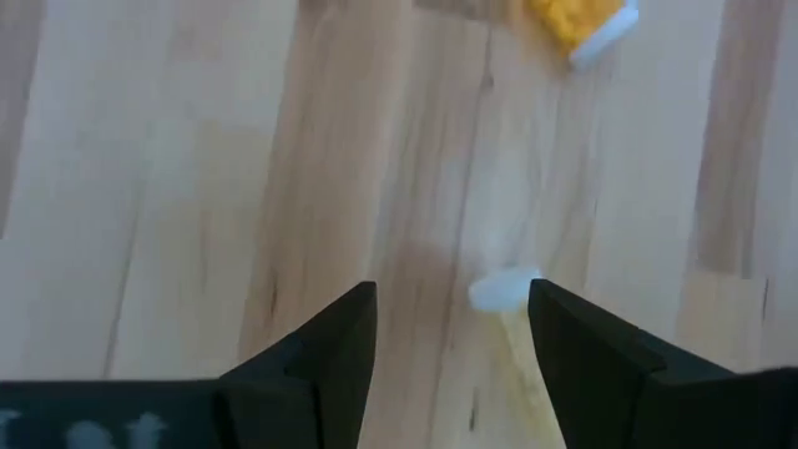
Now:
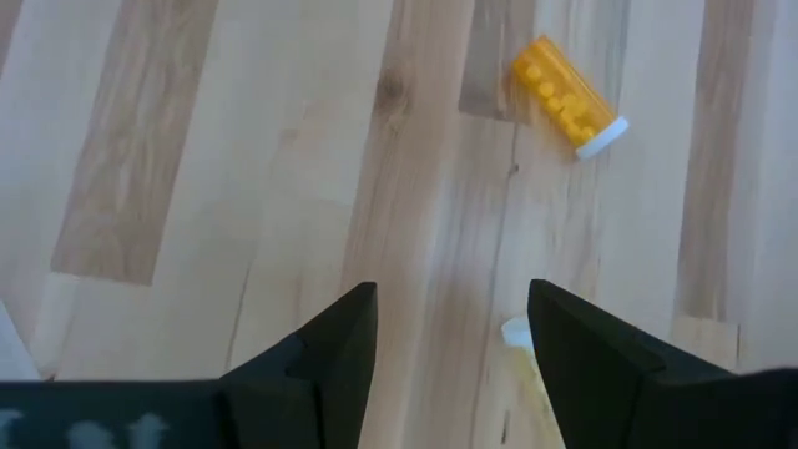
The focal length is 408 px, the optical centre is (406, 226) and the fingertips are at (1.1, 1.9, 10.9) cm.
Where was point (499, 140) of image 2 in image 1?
[468, 45]
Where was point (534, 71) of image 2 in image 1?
out of view
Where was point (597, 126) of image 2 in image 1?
[596, 19]
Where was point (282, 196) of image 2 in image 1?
[178, 120]
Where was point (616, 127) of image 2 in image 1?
[621, 19]
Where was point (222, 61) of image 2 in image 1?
out of view
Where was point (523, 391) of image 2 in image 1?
[496, 365]
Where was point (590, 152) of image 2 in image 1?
[587, 54]
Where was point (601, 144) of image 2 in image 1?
[602, 41]
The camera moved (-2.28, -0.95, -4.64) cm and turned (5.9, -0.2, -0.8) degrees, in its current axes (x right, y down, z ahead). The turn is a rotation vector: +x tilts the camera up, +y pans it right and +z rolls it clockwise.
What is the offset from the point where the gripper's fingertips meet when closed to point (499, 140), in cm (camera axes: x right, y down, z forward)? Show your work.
In image 1: (468, 45)
Lens distortion: small
Without the rotation = (468, 45) rotated by (-5.9, 0.2, 0.8) degrees = (469, 94)
Disparity in y = 94 − 140 = -46 px
Pixels from centre = 94 − 226 = -132 px
Depth = (focal length × move down − pixels from centre × move ahead) / disparity = (408 × (-0.95) − (-132) × (-4.64)) / (-46) = (-387.6 − 612.48) / (-46) = -1000.08 / (-46) = 21.7 cm
Right of the camera = (x − centre x) × depth / focal length = (499 − 406) × 21.7 / 408 = 4.9 cm
Down from the camera = (y − centre y) × depth / focal length = (140 − 226) × 21.7 / 408 = -4.6 cm
Offset = (right, down, depth) − fingertips = (4.9, -4.6, 21.7) − (1.1, 1.9, 10.9) = (3.8, -6.5, 10.8) cm
Between the fingers? no
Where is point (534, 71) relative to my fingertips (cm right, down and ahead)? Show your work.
In image 1: out of view, so can't triangulate
Estimated depth ≈ 21.1 cm
Right of the camera = (x − centre x) × depth / focal length = (534 − 406) × 21.1 / 408 = 6.6 cm
Down from the camera = (y − centre y) × depth / focal length = (71 − 226) × 21.1 / 408 = -8.0 cm
Offset = (right, down, depth) − fingertips = (6.6, -8.0, 21.1) − (1.1, 1.9, 10.9) = (5.5, -9.9, 10.2) cm
Between the fingers? no
